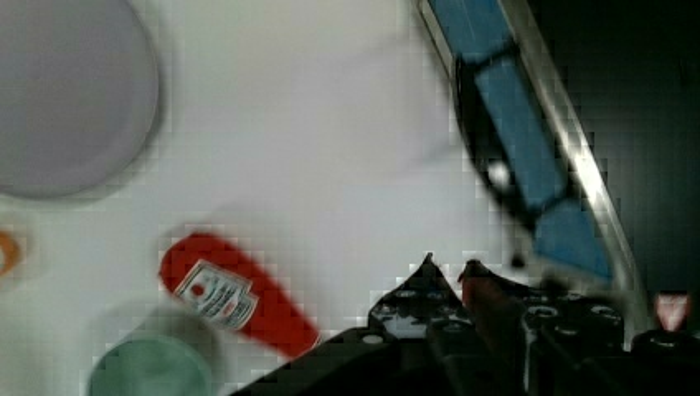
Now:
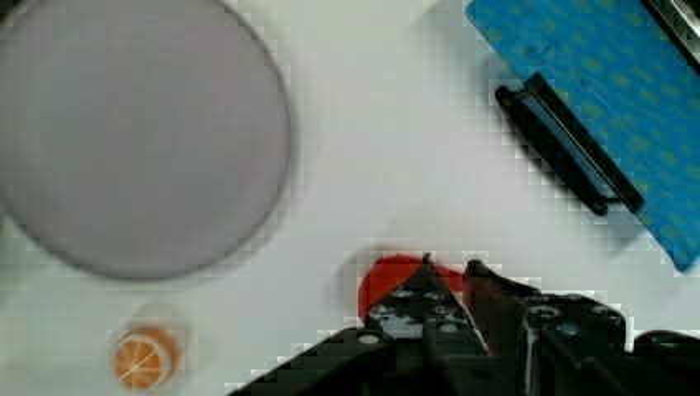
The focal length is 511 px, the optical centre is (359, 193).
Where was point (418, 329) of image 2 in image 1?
on the gripper
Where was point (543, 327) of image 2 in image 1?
on the gripper
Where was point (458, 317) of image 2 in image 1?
on the gripper
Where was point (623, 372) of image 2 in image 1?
on the gripper
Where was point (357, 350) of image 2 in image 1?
on the gripper
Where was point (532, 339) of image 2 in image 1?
on the gripper
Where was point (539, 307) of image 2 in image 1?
on the gripper
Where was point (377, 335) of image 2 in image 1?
on the gripper
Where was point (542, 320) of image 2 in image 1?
on the gripper
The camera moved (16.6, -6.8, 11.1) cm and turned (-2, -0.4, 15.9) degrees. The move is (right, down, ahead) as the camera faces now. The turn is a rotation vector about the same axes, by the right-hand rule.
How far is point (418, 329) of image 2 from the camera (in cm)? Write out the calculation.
In image 1: it moves with the camera, so can't triangulate
Depth by eye ≈ 11.2 cm
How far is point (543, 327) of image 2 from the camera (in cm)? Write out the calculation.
In image 1: it moves with the camera, so can't triangulate
Depth by eye ≈ 12.3 cm
